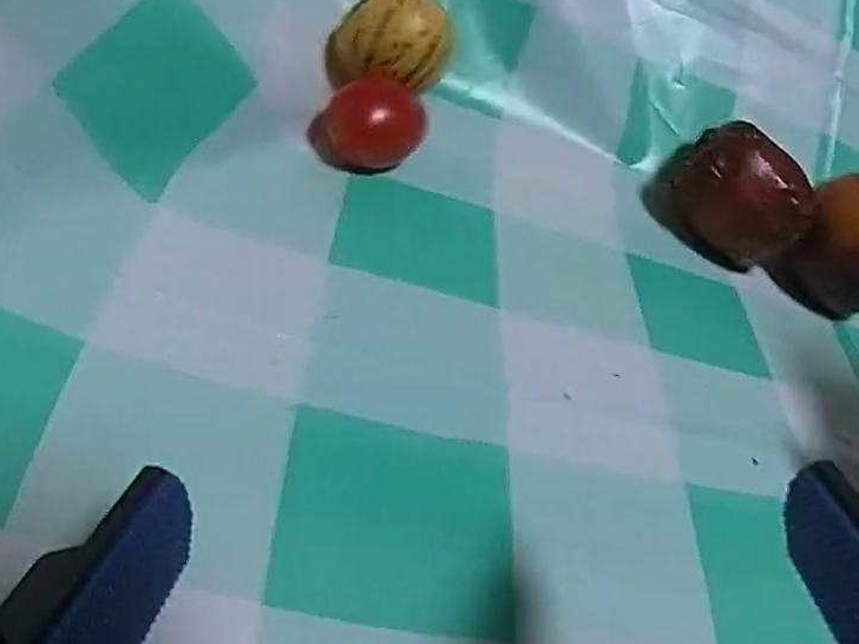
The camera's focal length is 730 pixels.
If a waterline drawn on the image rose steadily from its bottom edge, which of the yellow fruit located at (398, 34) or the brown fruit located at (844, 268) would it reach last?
The yellow fruit.
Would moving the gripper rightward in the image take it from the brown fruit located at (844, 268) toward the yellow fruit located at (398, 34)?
No.
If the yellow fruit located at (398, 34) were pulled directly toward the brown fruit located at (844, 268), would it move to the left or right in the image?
Right.
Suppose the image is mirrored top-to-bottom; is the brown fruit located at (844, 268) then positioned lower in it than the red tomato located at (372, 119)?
No.
